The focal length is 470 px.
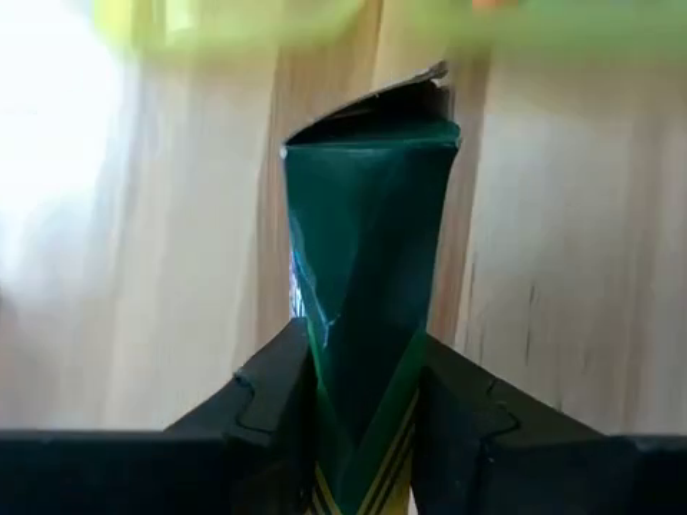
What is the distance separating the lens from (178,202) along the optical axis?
0.203m

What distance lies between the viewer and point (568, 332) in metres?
0.161

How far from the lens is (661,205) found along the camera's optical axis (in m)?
0.158

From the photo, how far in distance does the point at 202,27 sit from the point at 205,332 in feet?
0.450

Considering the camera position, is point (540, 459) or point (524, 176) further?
point (524, 176)

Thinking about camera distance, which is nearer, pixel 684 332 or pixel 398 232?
pixel 398 232

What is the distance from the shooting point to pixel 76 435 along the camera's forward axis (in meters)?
0.034

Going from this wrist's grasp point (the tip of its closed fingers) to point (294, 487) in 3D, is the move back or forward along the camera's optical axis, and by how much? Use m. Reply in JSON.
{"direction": "back", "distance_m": 0.036}

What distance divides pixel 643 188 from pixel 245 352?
156 millimetres

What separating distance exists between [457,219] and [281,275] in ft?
0.236

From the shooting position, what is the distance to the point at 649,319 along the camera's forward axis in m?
0.156

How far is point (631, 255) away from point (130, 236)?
0.200m

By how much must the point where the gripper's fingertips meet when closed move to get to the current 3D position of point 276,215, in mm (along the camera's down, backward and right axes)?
(-38, -81, -31)

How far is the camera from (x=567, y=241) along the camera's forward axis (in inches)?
6.45

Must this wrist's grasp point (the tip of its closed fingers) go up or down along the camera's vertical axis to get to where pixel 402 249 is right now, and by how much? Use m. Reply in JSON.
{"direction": "up", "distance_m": 0.021}

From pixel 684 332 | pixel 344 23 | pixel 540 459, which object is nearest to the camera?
pixel 540 459

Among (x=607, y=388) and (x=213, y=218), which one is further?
(x=213, y=218)

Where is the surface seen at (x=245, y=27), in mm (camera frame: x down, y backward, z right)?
(-101, -201, -43)

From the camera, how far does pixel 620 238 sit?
160mm

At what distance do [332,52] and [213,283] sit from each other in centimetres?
10.9

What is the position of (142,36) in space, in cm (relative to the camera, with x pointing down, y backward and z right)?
(-10.6, -21.6, -9.7)

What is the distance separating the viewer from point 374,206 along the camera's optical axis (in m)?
0.064

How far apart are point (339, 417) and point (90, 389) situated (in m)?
0.182

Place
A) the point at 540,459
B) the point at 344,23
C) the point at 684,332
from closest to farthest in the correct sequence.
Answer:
the point at 540,459 < the point at 684,332 < the point at 344,23

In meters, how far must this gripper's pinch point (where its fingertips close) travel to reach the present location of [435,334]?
0.070

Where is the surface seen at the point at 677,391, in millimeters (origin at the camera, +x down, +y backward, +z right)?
(43, -152, 106)

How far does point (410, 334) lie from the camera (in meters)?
0.070
